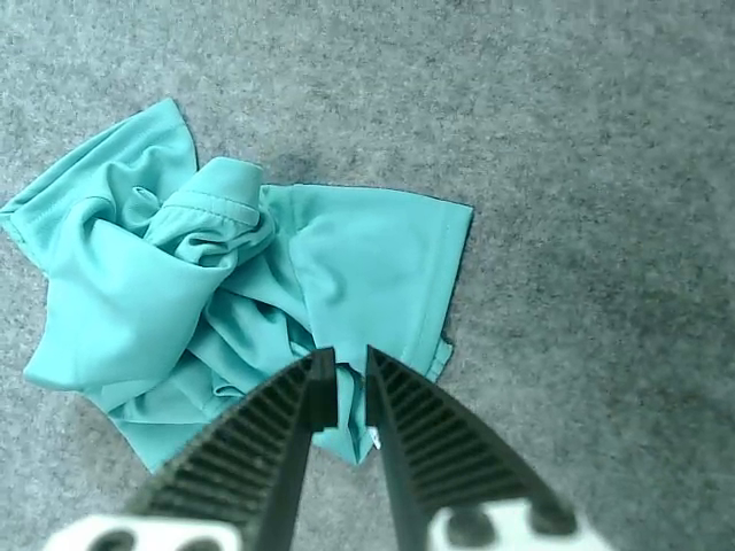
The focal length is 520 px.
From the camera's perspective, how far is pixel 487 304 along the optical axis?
0.917 feet

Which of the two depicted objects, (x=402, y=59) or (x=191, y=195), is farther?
(x=402, y=59)

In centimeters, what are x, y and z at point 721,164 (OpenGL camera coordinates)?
(18.7, 5.9, -27.2)

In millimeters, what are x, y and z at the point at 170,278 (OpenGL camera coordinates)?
(-84, -1, -222)

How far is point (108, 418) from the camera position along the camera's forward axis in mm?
297

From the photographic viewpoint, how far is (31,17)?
32.2cm

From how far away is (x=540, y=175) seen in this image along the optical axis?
0.924ft

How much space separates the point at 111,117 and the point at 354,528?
274 mm

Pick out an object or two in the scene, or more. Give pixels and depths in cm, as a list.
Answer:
- teal shirt (207, 276): 22.5 cm

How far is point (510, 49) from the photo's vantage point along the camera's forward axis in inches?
11.36

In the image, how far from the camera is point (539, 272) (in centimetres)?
27.8

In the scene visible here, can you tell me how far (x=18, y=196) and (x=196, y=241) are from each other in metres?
0.115

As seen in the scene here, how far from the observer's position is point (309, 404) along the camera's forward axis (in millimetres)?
120

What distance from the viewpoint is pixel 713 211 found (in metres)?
0.271

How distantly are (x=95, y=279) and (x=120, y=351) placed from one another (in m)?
0.034

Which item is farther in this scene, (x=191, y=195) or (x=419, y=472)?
(x=191, y=195)

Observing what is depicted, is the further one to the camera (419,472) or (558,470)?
(558,470)

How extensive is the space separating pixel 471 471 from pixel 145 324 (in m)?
0.181
